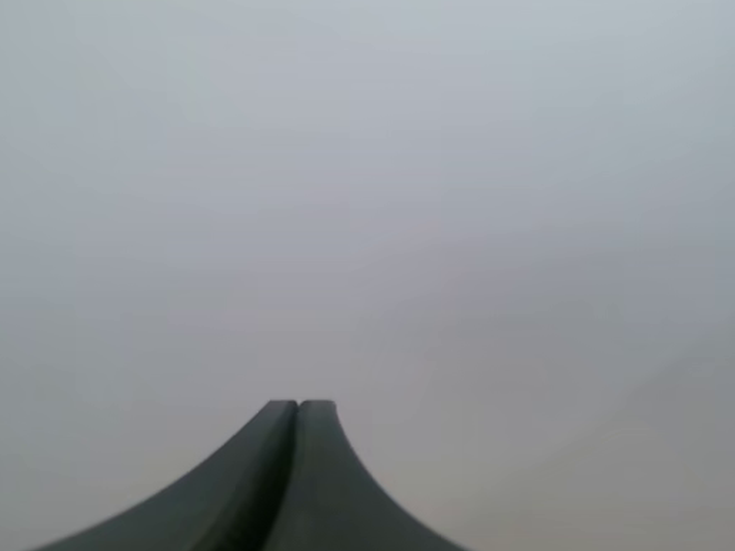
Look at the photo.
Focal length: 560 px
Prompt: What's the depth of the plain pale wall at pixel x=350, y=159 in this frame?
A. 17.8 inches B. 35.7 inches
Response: A

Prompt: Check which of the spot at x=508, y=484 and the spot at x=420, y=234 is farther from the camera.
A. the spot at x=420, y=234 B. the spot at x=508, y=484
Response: B

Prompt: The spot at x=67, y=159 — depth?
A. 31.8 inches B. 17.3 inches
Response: B

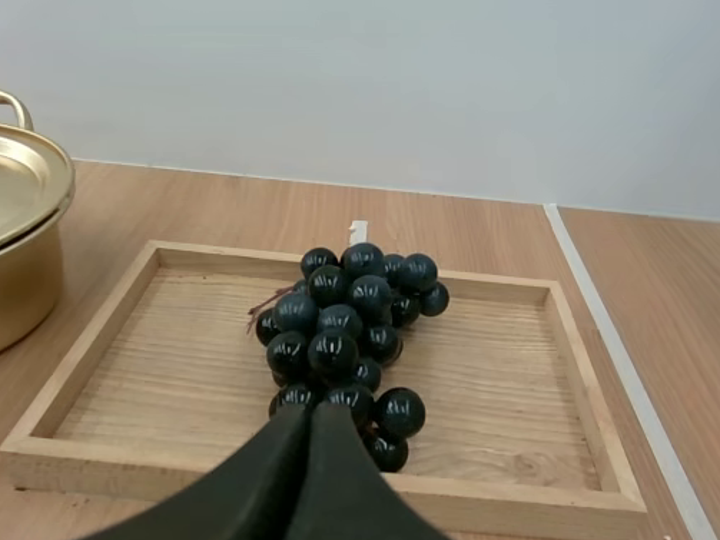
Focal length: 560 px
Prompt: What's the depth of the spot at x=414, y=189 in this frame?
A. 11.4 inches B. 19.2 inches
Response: B

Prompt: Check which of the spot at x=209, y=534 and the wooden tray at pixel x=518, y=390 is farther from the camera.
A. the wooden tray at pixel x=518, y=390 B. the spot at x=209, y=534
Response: A

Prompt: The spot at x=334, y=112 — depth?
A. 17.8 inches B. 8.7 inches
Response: A

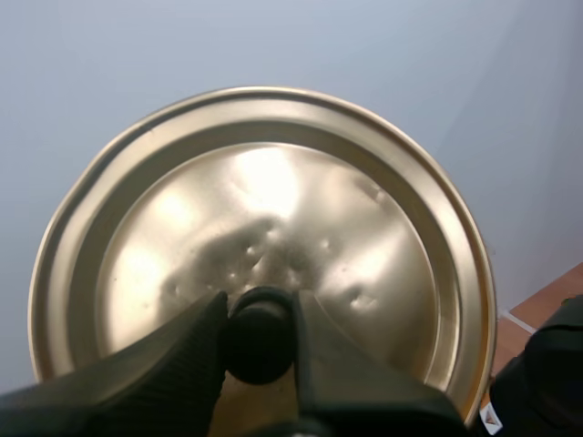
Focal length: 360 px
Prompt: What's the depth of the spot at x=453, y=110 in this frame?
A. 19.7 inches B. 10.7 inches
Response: A

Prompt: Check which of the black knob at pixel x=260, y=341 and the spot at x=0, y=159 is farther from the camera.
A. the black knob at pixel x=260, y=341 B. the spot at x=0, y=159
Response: B

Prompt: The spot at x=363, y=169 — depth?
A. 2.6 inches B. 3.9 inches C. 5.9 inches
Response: C

